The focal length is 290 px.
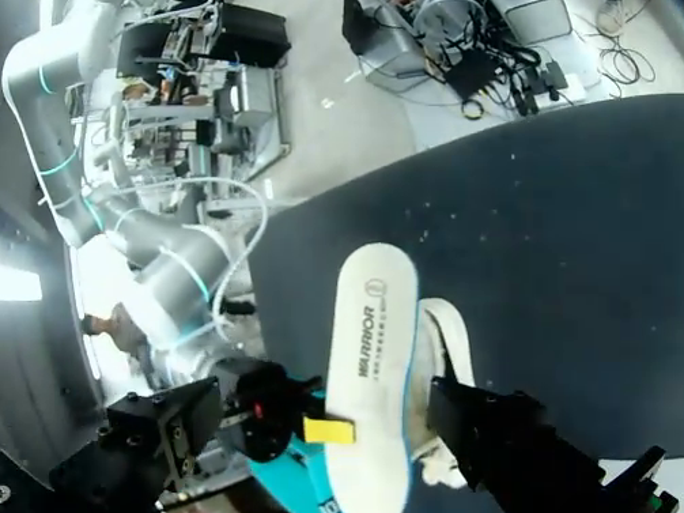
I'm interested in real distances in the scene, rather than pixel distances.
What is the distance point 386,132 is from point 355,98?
314 mm

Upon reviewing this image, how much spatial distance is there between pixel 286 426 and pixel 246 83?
2065 mm

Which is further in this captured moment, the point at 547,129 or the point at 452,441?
the point at 547,129

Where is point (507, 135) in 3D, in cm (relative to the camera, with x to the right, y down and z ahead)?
(17.8, -13.3, 25.2)

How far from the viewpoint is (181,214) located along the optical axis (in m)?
1.448

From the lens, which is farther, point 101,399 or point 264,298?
point 101,399

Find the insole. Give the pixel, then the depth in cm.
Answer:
(371, 358), 19.0 cm

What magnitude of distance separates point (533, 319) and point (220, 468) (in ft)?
13.851

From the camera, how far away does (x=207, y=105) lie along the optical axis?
1.806 meters

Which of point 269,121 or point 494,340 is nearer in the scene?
point 494,340

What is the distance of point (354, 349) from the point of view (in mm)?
199

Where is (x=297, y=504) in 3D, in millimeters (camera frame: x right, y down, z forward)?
(-97, 583, 488)

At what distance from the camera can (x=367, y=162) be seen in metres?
1.367

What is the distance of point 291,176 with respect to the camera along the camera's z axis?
186.7 cm

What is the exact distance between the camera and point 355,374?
0.644ft

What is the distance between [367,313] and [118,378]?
5915 mm

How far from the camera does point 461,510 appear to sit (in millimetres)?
304

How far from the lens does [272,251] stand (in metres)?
0.650
